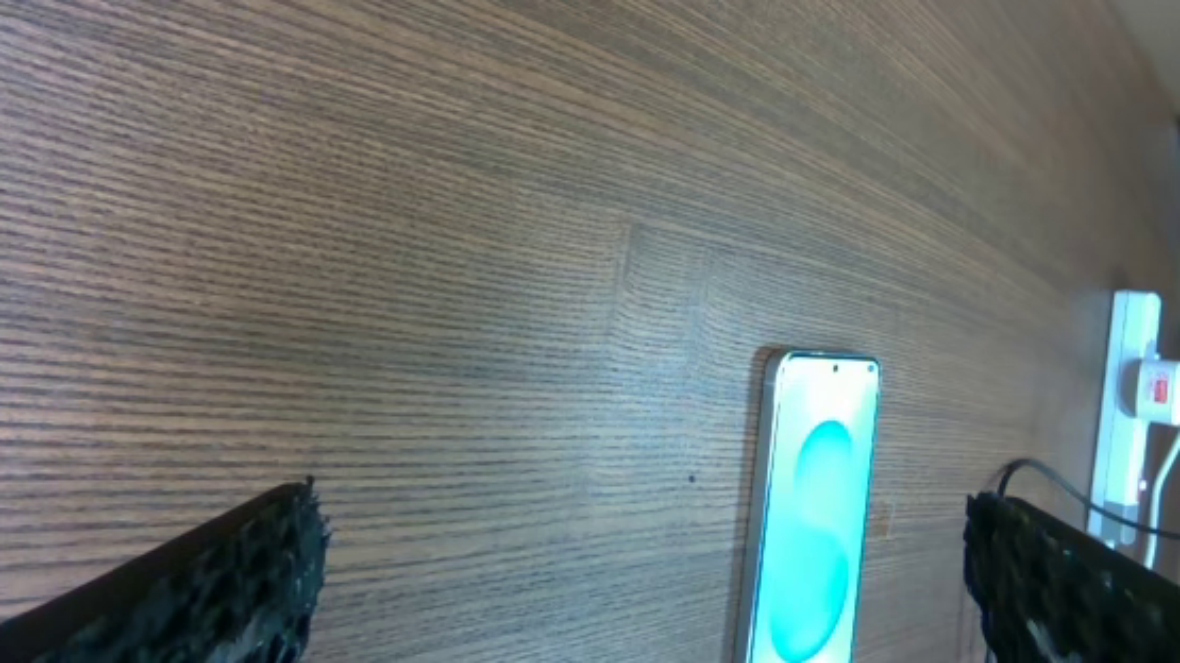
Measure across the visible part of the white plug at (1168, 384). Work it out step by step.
Physical span ≈ 4.9 cm
Edges: (1163, 424), (1172, 361)
Apparent span = √((1172 - 1163)² + (424 - 361)²) = 64 px
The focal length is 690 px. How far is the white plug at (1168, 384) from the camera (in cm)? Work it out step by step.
Distance = focal length × physical span / apparent span = 690 × 4.9 / 64 = 52.8 cm
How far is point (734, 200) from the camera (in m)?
0.238
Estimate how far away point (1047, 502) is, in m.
0.475
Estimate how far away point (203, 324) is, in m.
0.133
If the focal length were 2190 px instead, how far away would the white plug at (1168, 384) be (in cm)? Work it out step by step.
Distance = focal length × physical span / apparent span = 2190 × 4.9 / 64 = 167.7 cm
